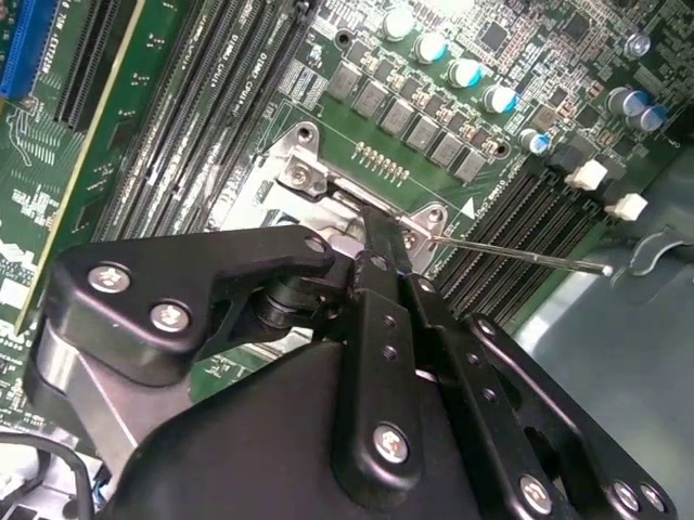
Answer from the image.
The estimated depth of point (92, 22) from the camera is 127mm.
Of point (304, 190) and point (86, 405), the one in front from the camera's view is point (86, 405).
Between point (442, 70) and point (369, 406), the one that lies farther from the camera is point (442, 70).
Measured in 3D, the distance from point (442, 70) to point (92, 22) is 110mm.
